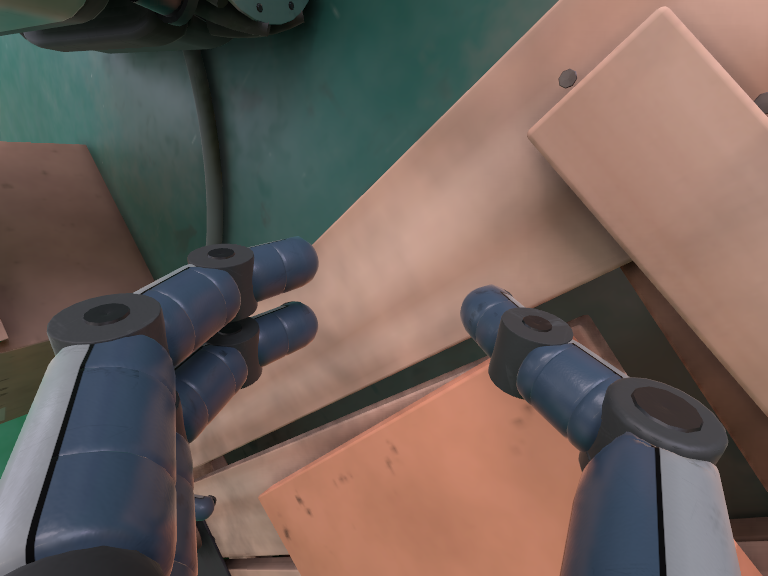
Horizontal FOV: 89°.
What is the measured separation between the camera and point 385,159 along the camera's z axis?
33.8 centimetres

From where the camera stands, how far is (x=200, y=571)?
1.696 feet

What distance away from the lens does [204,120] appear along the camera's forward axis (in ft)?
1.484

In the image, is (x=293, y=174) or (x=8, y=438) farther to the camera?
(x=8, y=438)

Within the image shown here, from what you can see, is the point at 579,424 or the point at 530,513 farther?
the point at 530,513

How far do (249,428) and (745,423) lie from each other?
0.336 metres

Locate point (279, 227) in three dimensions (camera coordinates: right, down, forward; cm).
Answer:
(-11.8, -6.8, 44.3)

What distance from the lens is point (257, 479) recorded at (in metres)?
0.365

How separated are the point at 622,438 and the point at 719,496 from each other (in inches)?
0.57

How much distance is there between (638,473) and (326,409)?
17.27 inches

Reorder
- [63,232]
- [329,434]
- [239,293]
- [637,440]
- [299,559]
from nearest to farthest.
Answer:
[637,440]
[239,293]
[329,434]
[299,559]
[63,232]

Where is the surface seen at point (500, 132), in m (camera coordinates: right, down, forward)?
(0.048, -0.065, 0.163)

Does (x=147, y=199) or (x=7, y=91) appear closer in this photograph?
(x=147, y=199)

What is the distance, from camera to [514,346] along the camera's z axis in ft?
0.328

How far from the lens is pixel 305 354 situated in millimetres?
277

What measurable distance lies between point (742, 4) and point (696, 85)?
3.8 centimetres

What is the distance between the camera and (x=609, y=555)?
5.2cm

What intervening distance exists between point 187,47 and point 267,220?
0.605 feet

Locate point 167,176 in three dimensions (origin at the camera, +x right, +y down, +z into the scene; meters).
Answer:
(-0.312, -0.161, 0.564)

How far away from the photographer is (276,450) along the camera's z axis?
332 mm

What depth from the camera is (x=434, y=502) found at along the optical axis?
0.211m

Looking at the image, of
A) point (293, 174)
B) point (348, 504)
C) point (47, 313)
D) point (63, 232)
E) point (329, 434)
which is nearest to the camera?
point (348, 504)

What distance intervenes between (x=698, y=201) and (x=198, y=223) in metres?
0.559
